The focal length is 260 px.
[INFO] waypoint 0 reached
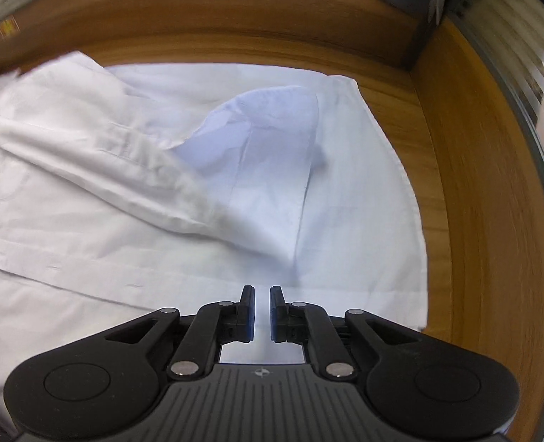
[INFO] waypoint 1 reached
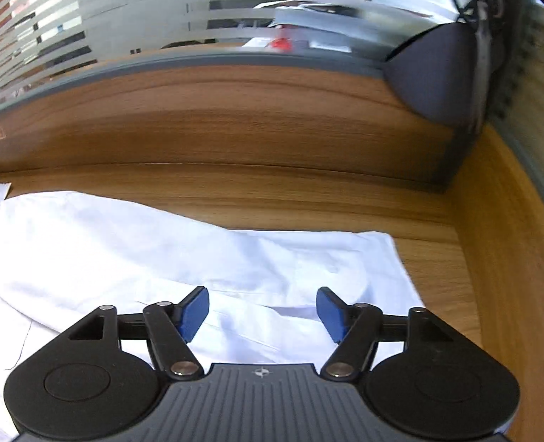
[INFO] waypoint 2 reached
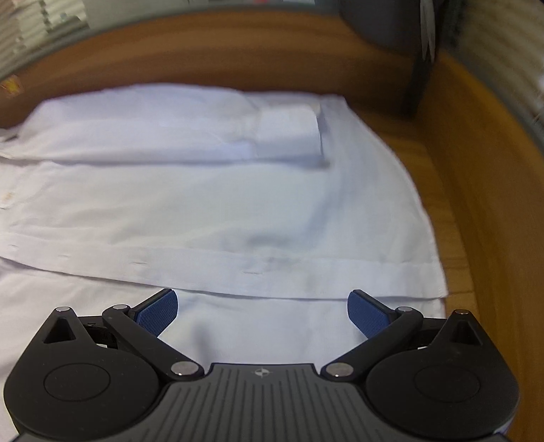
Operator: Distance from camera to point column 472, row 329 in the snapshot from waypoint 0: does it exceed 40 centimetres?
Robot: nope
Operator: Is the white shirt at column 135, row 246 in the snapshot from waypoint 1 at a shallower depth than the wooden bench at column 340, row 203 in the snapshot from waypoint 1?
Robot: yep
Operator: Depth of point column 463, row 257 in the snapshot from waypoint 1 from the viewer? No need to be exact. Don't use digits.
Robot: twenty-three centimetres
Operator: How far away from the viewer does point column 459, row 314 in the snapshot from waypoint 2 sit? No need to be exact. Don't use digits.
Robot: seven centimetres
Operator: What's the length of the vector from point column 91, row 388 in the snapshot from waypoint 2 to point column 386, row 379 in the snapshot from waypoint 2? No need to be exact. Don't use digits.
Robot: seven centimetres
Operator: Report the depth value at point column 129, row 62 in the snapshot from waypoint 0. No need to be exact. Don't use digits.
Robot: twenty-seven centimetres
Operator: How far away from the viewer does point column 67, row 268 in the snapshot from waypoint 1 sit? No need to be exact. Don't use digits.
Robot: eighteen centimetres
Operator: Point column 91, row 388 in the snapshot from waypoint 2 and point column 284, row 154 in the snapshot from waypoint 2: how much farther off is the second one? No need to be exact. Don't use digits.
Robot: twenty centimetres
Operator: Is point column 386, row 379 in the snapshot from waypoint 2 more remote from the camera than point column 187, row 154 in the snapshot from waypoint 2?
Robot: nope
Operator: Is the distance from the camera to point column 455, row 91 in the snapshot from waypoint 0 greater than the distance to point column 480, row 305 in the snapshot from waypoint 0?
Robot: yep
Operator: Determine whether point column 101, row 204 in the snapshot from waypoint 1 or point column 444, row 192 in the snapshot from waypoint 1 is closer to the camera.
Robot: point column 101, row 204 in the snapshot from waypoint 1
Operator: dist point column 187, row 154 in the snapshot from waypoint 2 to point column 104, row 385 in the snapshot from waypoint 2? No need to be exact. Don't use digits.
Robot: twenty-three centimetres
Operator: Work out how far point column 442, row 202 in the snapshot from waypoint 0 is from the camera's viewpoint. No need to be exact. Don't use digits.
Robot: twenty-five centimetres
